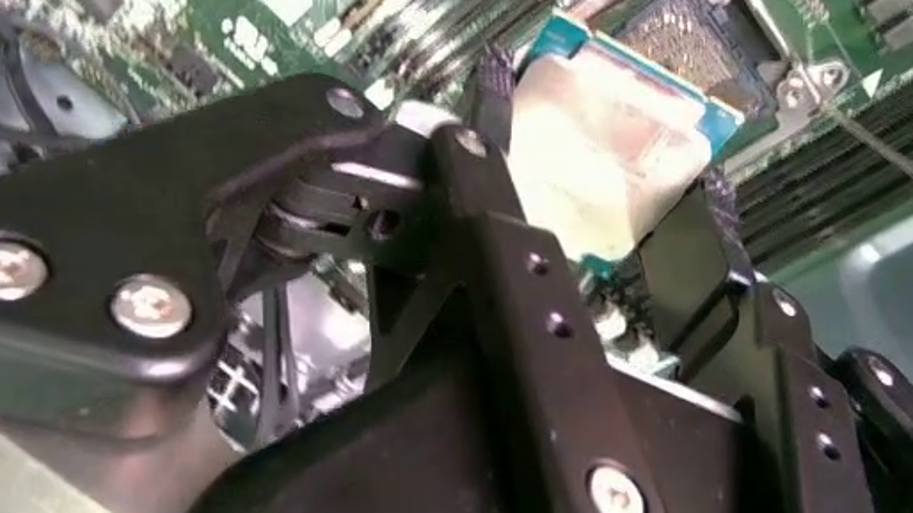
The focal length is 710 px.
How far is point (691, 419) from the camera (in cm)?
8.7
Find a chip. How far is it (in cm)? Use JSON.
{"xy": [620, 139], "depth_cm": 14.0}
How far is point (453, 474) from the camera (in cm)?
6.4
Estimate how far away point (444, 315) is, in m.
0.090
